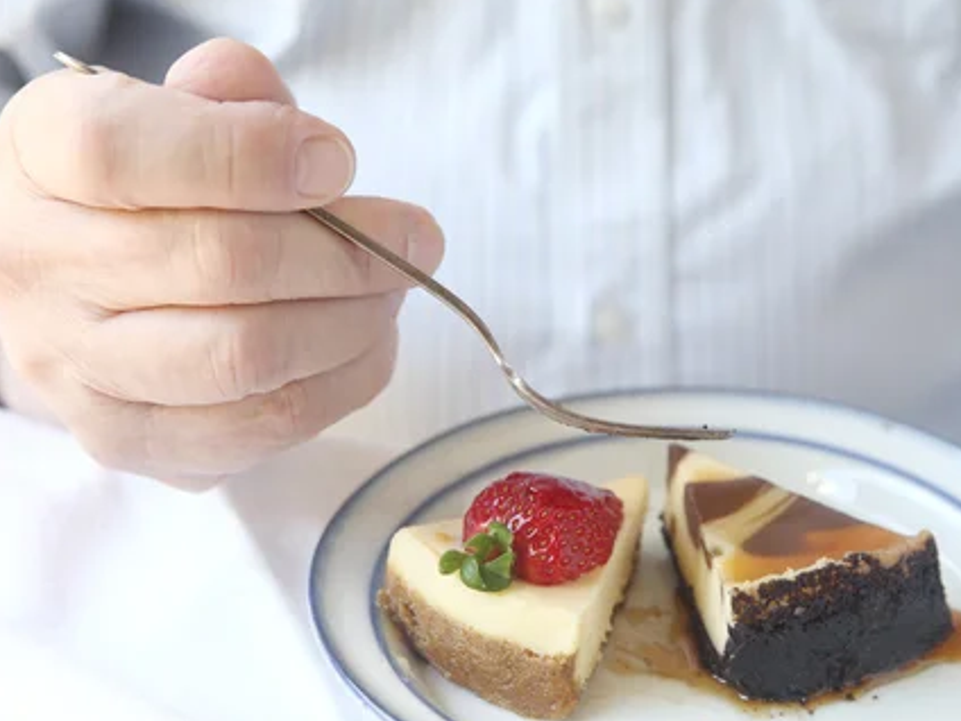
Query: please estimate depth for the fork located at (483, 332)
Answer in millimetres.
Result: 456 millimetres
Query: Depth of pixel (30, 241) from the viewer, in millimetres?
Result: 447 millimetres
Query: please estimate depth for the chocolate cheesecake slice located at (796, 583)
Answer in millimetres.
Result: 445 millimetres
Query: What's the camera's distance to the sliced strawberry located at (549, 524), in millimetres?
Result: 442 millimetres
Query: Of pixel (148, 411) and pixel (726, 123), which has the smaller depth?
Result: pixel (148, 411)
Query: how far between pixel (148, 411) and pixel (726, 123)
Answer in millimetres.
Result: 175 millimetres
Query: What depth does the camera see pixel (649, 30) at, in millimetres?
Result: 542 millimetres
